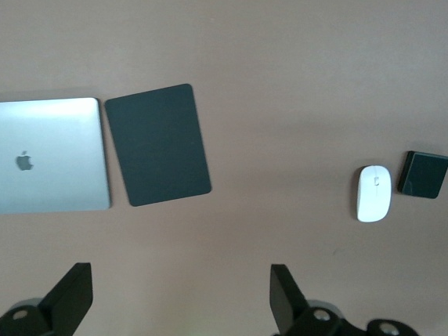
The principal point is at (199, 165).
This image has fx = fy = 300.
> Express the location of the white mouse relative to the camera as a 3D vector in millimeters, with the axes being x forward, y right, z up.
(559, 326, -41)
> Compute the position of the laptop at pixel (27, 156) relative to the camera in millimeters. Axis convention: x forward, y right, z up.
(561, -320, 17)
